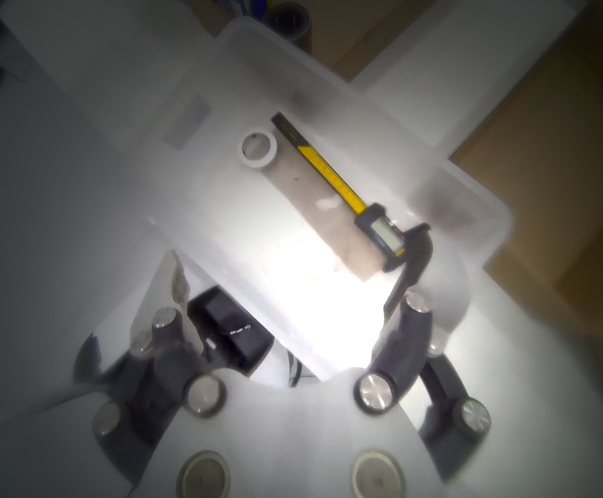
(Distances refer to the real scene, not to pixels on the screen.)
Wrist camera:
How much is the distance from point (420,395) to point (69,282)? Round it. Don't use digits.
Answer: twenty inches
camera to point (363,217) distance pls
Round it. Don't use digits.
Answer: ten inches
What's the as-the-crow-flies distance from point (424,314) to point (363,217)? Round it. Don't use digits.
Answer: seven inches
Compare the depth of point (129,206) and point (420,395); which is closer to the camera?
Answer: point (420,395)
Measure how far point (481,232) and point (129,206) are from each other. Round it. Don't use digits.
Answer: sixteen inches
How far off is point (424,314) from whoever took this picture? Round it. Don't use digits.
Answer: three inches
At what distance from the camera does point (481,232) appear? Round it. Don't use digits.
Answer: seven inches
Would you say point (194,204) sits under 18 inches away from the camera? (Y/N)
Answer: Y
